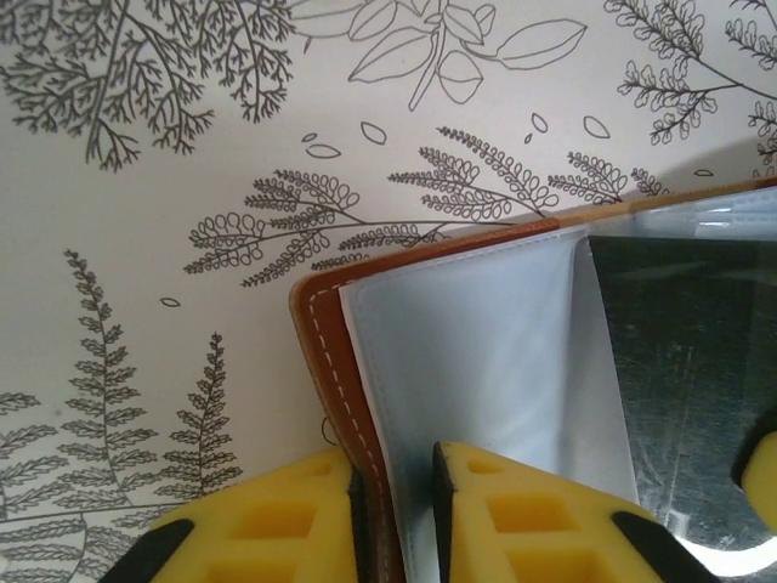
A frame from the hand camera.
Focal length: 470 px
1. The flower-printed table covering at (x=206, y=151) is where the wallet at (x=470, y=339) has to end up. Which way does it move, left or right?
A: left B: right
A
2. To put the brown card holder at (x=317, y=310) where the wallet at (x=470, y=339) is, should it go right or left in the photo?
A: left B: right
B
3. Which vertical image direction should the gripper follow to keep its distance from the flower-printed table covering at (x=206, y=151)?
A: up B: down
B
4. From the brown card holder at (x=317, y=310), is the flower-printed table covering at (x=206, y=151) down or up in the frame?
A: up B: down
A
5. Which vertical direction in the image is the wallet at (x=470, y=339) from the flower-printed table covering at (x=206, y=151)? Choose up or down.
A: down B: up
A
